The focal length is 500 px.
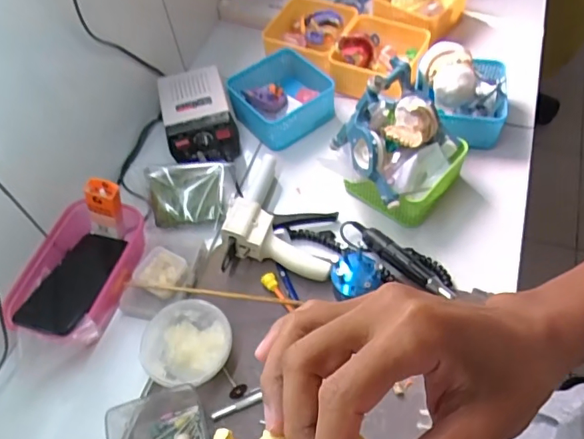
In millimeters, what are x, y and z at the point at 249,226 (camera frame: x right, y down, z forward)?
(-55, 10, 646)

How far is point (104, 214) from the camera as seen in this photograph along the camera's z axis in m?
0.66

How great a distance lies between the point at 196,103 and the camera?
744mm

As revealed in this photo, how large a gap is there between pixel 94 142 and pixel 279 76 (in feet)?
1.03

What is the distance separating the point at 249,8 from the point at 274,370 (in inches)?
34.86

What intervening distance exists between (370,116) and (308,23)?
1.031 ft

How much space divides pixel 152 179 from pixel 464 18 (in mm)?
623

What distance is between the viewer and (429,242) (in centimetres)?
66.7

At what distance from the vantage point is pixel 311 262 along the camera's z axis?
0.64 metres

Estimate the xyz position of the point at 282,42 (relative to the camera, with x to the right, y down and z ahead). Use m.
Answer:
(-0.016, -0.299, 0.862)

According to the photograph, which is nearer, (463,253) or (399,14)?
(463,253)

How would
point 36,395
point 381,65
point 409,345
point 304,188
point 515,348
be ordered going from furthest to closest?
point 381,65 > point 304,188 > point 36,395 > point 515,348 > point 409,345

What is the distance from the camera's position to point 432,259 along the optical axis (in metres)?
0.65

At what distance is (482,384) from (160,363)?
0.44m

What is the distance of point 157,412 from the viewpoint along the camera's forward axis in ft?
1.84

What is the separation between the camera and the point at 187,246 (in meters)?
0.69

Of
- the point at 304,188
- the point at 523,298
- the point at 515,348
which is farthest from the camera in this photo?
the point at 304,188

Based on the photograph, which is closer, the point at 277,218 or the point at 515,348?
the point at 515,348

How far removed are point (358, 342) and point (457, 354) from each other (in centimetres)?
4.0

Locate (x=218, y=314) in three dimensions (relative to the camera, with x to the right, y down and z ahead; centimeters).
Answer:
(-8.9, 11.5, 60.1)

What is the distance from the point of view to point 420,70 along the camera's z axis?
756mm

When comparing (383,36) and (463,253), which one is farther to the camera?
(383,36)

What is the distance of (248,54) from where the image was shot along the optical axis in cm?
110.4
